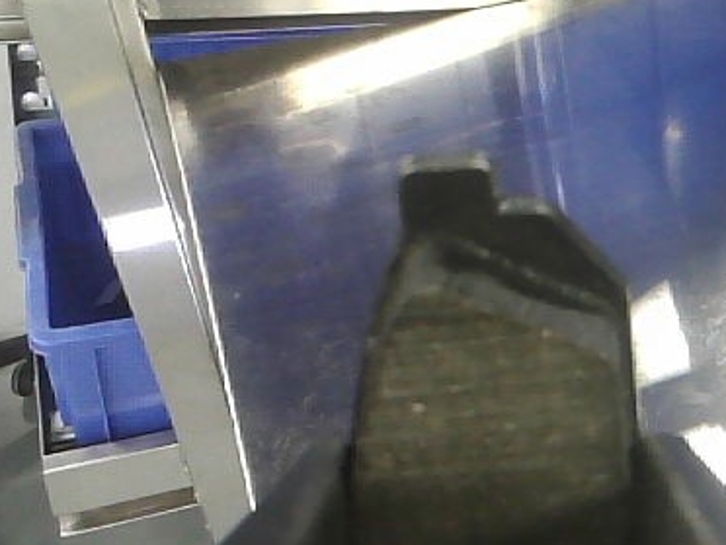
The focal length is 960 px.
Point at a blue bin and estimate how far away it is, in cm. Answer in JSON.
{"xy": [84, 333], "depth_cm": 97.7}
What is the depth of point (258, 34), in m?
0.66
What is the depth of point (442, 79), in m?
0.63
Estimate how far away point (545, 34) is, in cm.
67.5
